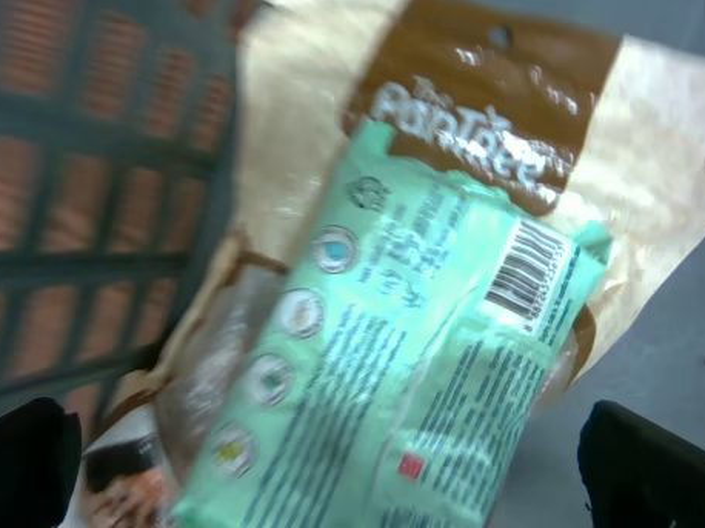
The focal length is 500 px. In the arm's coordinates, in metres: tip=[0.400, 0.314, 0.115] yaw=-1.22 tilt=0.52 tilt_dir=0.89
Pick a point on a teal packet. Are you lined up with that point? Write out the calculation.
Teal packet: at (365, 434)
Spot straight below the gripper: (346, 381)
Error right in the image: about 0.006 m
Error up in the image: about -0.013 m
Image right, in the arm's axes = (cos(yaw), sin(yaw)) = (cos(-1.22), sin(-1.22)) = (0.344, -0.939)
Image up, in the arm's axes = (-sin(yaw), cos(yaw)) = (0.939, 0.344)
Move = error right * image right + error up * image up = 0.006 * (0.344, -0.939) + (-0.013) * (0.939, 0.344) = (-0.010, -0.010) m
Target = tip + move = (0.400, 0.314) + (-0.010, -0.010) = (0.390, 0.304) m
Length of the move = sqrt((-0.010)^2 + (-0.010)^2) = 0.014 m
Lined up (within 0.02 m)? 0.014 < 0.02, so yes
